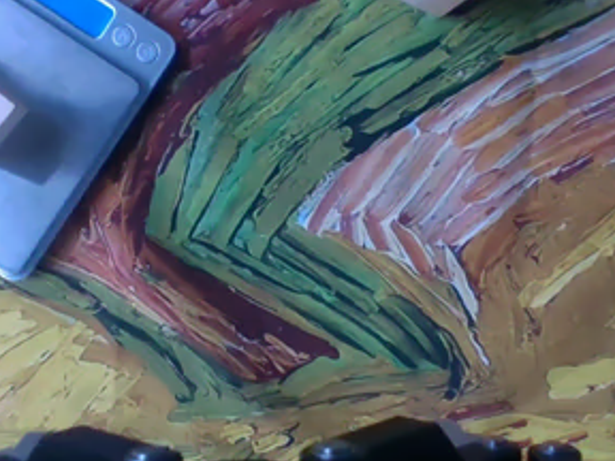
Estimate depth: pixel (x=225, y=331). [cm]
42.4

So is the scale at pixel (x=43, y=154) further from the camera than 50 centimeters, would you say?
no

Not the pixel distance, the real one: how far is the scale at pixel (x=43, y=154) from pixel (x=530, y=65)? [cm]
21.5

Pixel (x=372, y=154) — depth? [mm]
424

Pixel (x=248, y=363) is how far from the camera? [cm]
42.6

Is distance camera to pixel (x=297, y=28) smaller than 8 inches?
no

